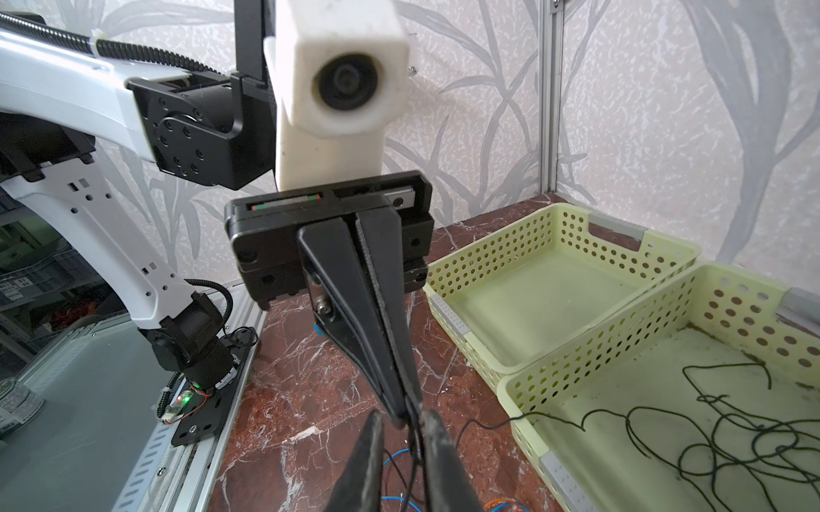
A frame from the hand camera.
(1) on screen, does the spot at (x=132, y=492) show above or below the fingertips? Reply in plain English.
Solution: In the image, the spot at (x=132, y=492) is below the fingertips.
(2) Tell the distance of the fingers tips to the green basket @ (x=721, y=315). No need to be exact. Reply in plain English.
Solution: About 0.42 meters straight-line.
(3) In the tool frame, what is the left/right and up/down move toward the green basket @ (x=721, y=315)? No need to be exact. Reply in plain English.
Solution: You'd move 0.36 meters to the right and 0.11 meters down.
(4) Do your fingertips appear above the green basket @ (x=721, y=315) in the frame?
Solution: No.
